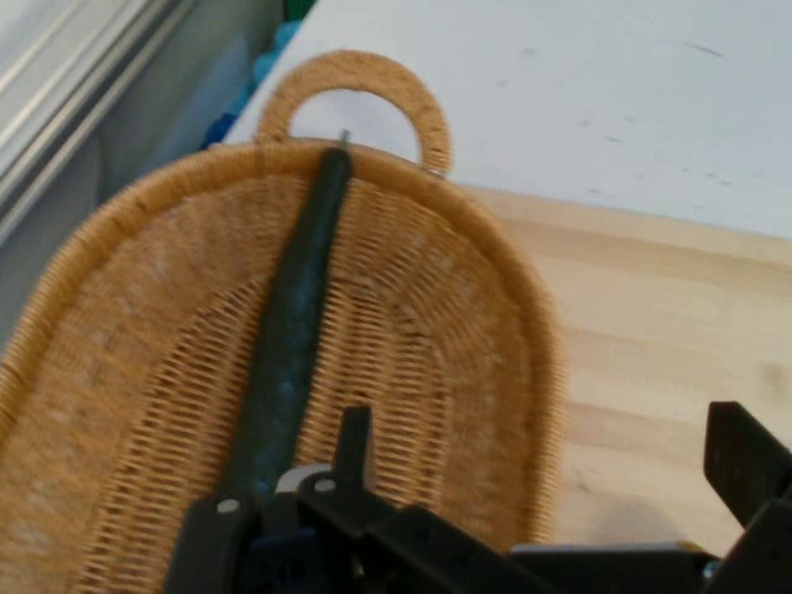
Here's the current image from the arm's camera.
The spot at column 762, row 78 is 0.000 m above the table.
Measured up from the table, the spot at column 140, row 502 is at 0.016 m.
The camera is 0.410 m above the table.
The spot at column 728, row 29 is 0.000 m above the table.
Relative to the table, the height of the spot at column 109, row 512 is 0.018 m.
